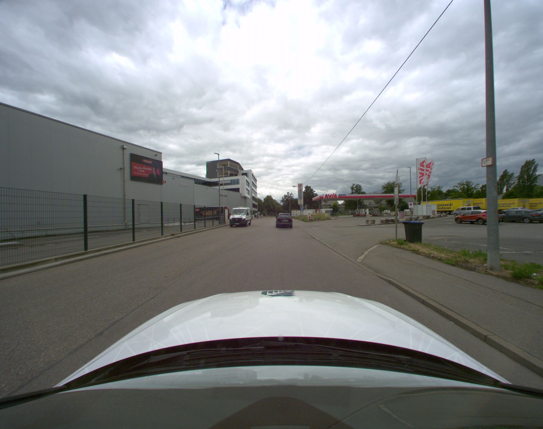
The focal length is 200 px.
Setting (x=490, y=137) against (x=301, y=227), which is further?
(x=301, y=227)

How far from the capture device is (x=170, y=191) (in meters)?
40.9

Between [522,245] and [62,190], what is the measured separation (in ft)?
99.1

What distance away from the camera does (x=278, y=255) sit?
7.53 metres

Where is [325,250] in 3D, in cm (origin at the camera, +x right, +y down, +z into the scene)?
(221, 159, 893)

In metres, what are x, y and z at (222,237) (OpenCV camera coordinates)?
(-3.39, 1.55, 13.09)

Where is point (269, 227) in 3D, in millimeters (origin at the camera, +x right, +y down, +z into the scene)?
(-632, 1545, 22642)

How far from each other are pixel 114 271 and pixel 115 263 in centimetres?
117

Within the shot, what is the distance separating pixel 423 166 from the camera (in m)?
32.8

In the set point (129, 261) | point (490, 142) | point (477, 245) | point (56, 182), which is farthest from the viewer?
point (56, 182)

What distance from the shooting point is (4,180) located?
571 inches

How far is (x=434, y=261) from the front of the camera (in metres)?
5.86

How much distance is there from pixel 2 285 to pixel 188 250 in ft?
15.7

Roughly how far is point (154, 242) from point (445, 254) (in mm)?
12626

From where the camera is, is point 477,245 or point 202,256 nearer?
point 202,256

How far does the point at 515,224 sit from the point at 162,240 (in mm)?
31501

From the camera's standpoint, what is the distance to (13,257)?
7464mm

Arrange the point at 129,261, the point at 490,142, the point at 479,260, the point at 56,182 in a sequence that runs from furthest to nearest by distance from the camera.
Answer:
1. the point at 56,182
2. the point at 129,261
3. the point at 479,260
4. the point at 490,142

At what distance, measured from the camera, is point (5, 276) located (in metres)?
4.98

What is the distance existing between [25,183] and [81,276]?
17.9m

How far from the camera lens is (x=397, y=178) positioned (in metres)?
9.97

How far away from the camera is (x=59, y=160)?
17.2 metres
